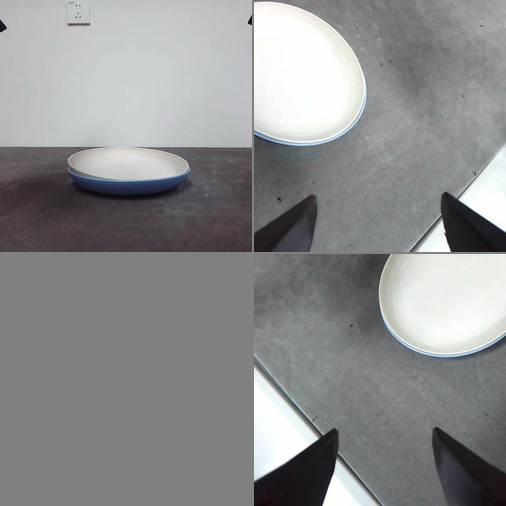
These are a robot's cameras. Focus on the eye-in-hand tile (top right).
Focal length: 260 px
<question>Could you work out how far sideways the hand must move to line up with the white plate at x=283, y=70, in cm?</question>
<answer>13.4 centimetres left</answer>
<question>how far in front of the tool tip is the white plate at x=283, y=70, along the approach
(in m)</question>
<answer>about 0.270 metres</answer>
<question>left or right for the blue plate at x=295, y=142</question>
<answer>left</answer>
